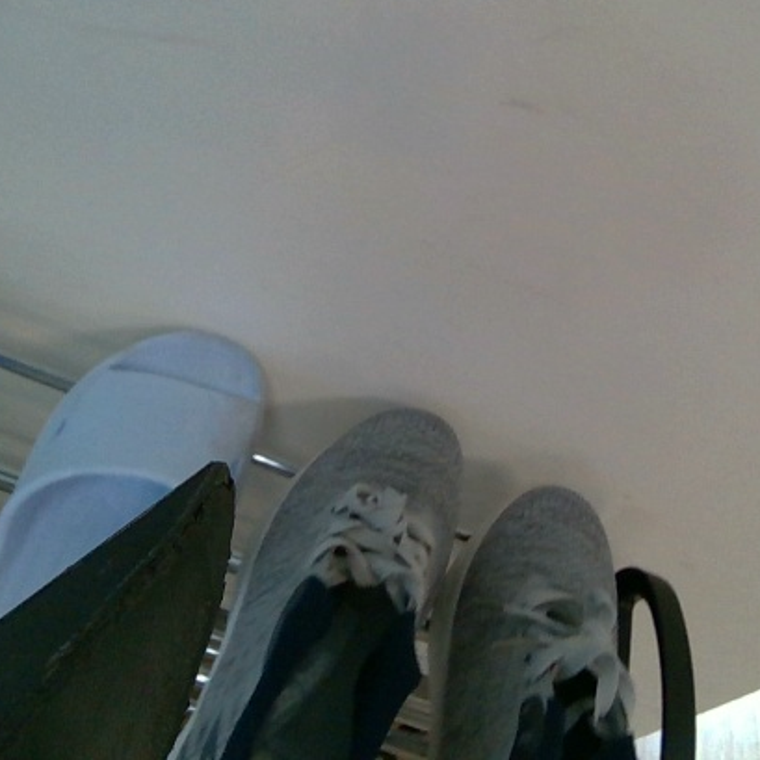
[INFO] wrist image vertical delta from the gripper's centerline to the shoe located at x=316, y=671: 18.8 cm down
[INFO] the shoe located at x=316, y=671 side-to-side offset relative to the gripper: 7.1 cm left
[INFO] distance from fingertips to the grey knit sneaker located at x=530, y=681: 24.4 cm
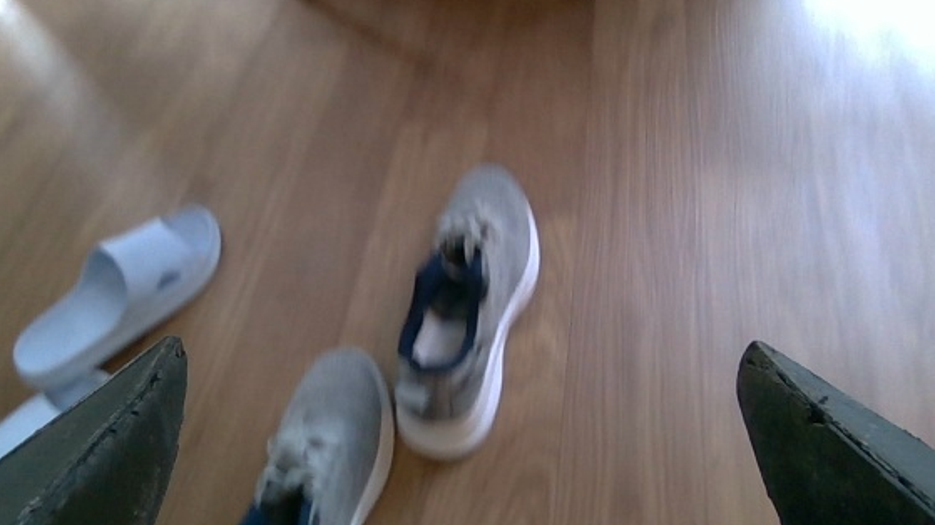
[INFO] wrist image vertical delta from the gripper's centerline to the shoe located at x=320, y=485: 34.2 cm down
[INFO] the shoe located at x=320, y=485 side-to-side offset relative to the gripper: 7.2 cm left
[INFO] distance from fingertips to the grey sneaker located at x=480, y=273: 44.6 cm
